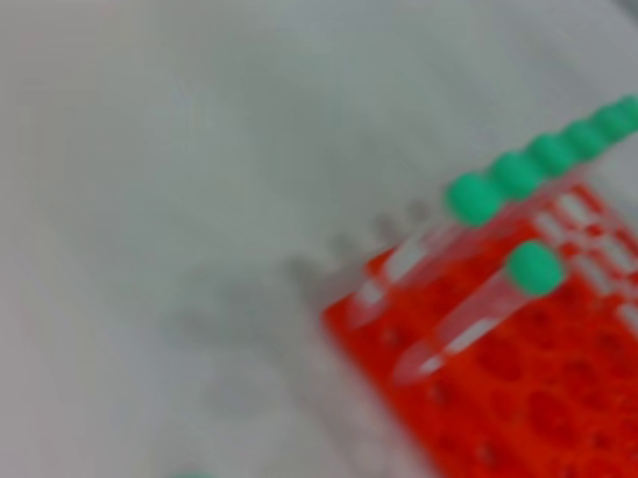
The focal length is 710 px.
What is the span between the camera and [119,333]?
12.03 inches

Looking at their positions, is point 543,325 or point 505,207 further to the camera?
point 543,325

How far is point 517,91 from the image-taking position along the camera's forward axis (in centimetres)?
59.9

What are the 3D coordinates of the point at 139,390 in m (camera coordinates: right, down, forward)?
(-0.075, 0.063, 0.296)

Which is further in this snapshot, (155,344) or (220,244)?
(220,244)

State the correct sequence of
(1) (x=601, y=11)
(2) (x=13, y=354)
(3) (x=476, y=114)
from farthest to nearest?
1. (1) (x=601, y=11)
2. (3) (x=476, y=114)
3. (2) (x=13, y=354)

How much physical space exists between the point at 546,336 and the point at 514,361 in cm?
3.0

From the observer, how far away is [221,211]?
0.372m

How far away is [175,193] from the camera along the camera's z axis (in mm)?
364

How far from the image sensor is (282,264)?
1.216 ft

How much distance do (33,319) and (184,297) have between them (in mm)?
67

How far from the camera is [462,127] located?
1.733ft

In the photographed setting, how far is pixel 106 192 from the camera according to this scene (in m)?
0.344

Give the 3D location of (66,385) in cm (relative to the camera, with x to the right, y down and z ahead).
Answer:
(-10.0, 5.8, 28.3)

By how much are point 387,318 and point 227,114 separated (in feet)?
0.515

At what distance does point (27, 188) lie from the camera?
325mm

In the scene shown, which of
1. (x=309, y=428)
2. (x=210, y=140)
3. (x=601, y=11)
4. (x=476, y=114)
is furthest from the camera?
(x=601, y=11)

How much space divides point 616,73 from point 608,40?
0.063 meters

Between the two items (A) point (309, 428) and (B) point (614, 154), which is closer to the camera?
(A) point (309, 428)

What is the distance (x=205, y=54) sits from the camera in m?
0.438

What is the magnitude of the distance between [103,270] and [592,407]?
0.236m

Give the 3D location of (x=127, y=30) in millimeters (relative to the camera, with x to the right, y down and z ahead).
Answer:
(-112, -122, 417)

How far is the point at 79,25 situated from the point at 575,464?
13.41 inches
